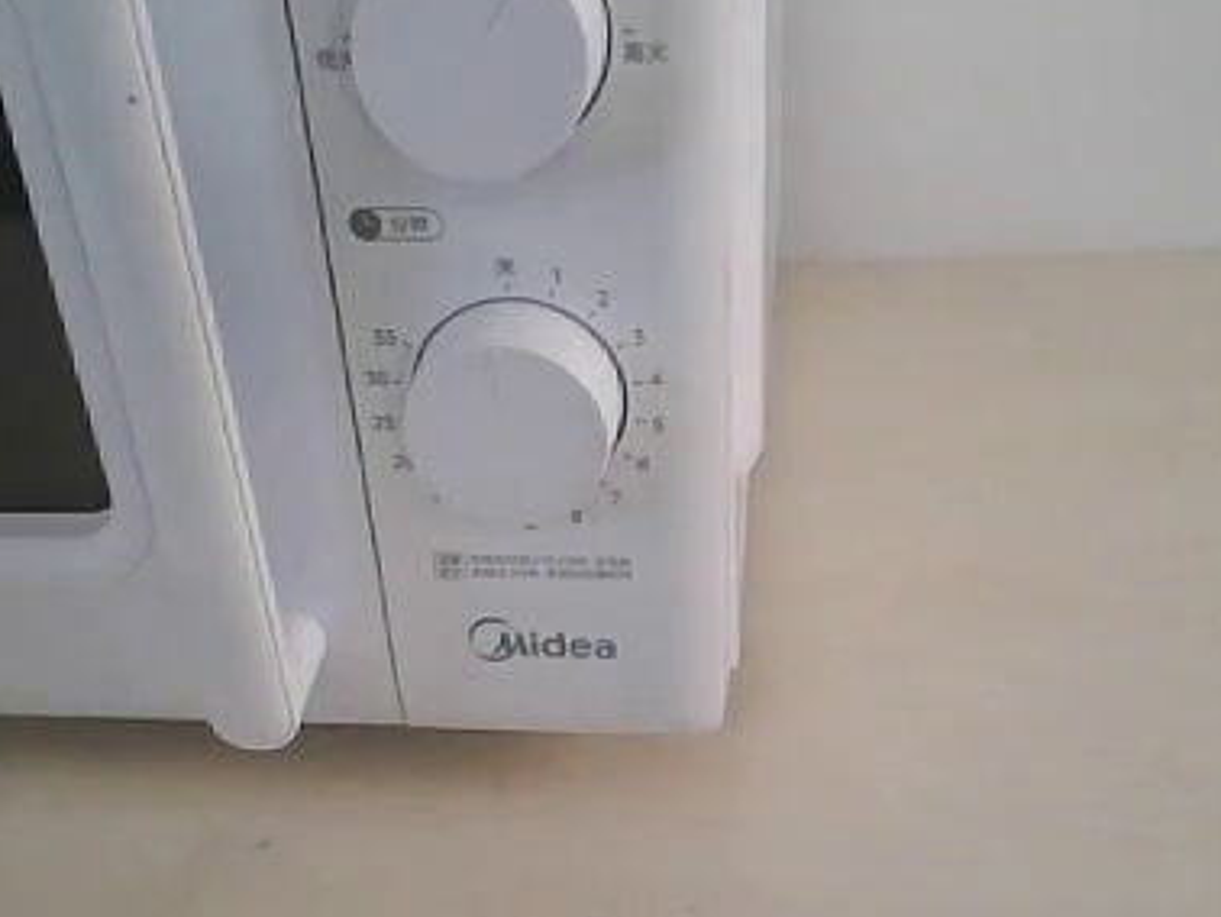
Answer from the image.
<question>Jaw opening for one of the dials? Report lengths in metres.</question>
<answer>0.044 m</answer>
<question>Estimate depth: the dials. Report lengths in metres.</question>
<answer>0.327 m</answer>
